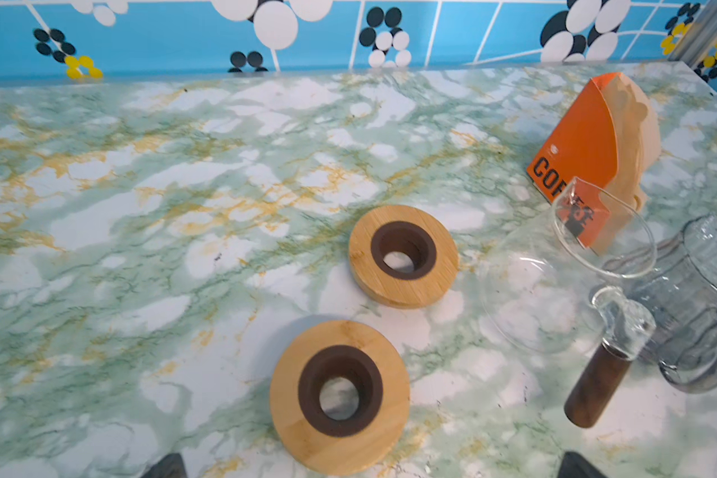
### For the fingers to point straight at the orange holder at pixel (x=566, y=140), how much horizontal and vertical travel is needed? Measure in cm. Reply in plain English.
In the wrist camera view, aligning the jaws with the orange holder at pixel (x=566, y=140) takes a move of 21.0cm to the right and 0.9cm up.

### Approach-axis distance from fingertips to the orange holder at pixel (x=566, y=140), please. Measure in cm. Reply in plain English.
The forward offset of the orange holder at pixel (x=566, y=140) from the gripper's fingertips along the gripper's pointing direction is 34.0cm.

